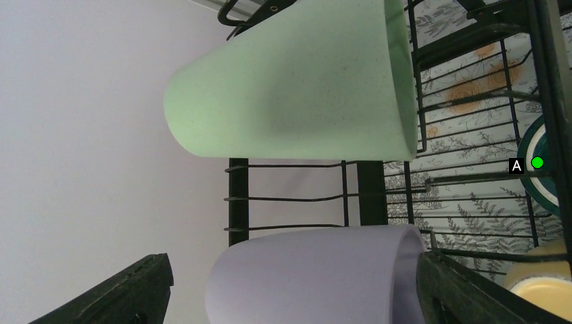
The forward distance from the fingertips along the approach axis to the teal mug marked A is 0.105m.
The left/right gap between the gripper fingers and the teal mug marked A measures 0.165m right.
